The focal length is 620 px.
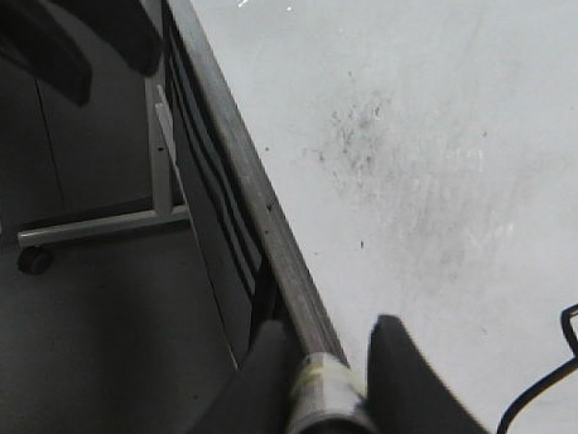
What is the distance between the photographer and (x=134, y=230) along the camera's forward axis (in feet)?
4.754

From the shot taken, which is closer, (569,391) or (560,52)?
(569,391)

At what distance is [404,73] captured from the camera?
0.348 metres

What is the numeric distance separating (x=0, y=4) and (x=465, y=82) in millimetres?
217

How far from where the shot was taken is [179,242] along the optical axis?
4.686ft

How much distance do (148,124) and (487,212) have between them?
1.012 m

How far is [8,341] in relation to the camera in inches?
50.60

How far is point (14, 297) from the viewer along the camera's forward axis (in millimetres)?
1343

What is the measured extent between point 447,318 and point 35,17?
0.210 metres

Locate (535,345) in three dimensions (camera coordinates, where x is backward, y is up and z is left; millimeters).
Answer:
(-257, -54, -103)

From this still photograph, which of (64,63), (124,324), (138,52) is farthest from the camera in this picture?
(124,324)

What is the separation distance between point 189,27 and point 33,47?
11.60 inches

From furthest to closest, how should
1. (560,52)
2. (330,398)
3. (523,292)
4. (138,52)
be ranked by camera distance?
(560,52) > (523,292) > (138,52) > (330,398)

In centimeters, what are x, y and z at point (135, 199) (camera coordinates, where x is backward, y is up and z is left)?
(-138.9, 3.8, 33.8)

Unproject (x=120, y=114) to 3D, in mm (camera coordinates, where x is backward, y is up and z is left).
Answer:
(-1202, 198, 322)

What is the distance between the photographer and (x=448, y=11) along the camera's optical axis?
34.1 cm

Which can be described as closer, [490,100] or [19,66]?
[19,66]

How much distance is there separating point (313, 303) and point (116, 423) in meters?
0.959

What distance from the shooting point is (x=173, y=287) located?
53.45 inches

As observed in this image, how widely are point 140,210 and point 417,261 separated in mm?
1180

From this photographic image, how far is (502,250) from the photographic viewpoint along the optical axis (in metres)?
0.278

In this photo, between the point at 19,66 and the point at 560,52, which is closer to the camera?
the point at 19,66

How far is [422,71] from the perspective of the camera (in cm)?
34.1
